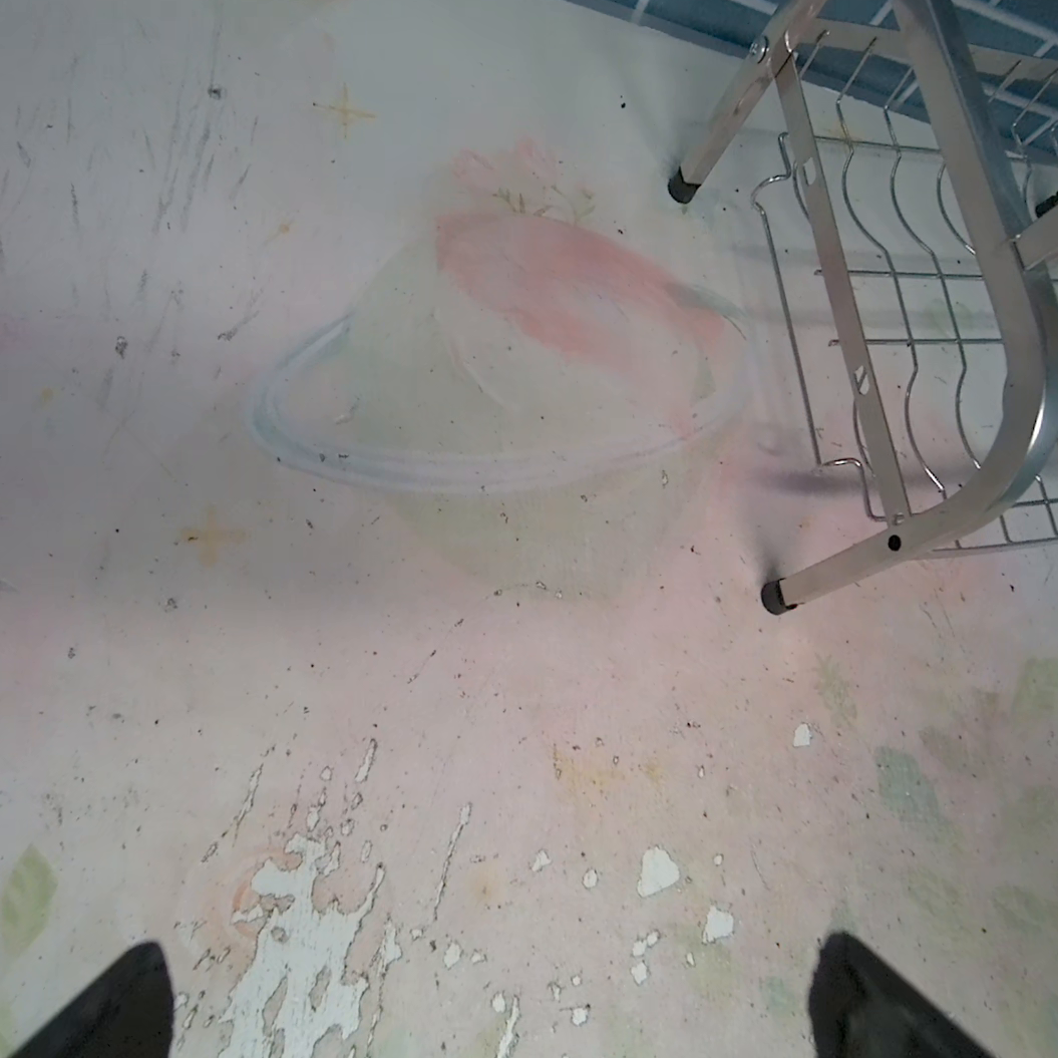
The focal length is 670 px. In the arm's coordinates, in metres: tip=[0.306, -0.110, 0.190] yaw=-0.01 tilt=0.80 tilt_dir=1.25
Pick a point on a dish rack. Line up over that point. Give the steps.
Dish rack: pixel (1036, 380)
Where the gripper would land: (349, 838)
Gap right in the picture ≈ 0.192 m
Gap up in the picture ≈ 0.134 m
Picture right, in the arm's axes = (cos(yaw), sin(yaw)) = (cos(-0.01), sin(-0.01)) = (1.000, -0.010)
Picture up, in the arm's axes = (-sin(yaw), cos(yaw)) = (0.010, 1.000)
Move = gap right × picture right + gap up × picture up = 0.192 × (1.000, -0.010) + 0.134 × (0.010, 1.000) = (0.193, 0.132) m
Target = tip + move = (0.306, -0.110) + (0.193, 0.132) = (0.499, 0.022) m
Distance to move = √(0.193² + 0.132²) = 0.234 m
Lined up before moving (within 0.02 m)? 0.234 ≥ 0.02, so no
